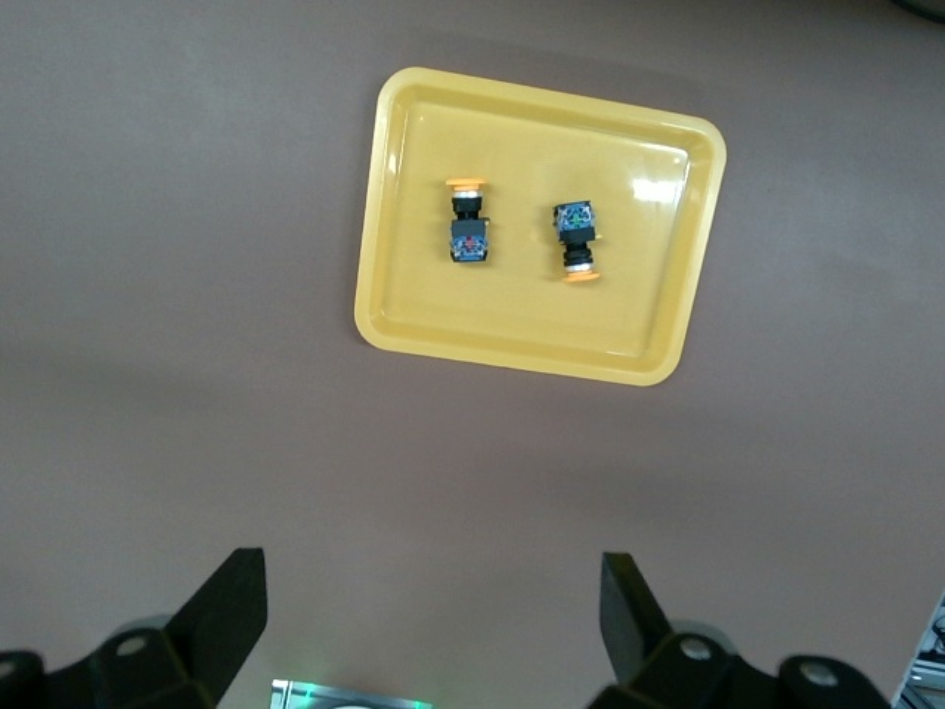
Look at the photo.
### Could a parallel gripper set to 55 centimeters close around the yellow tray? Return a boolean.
True

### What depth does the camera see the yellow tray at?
Approximately 56.3 centimeters.

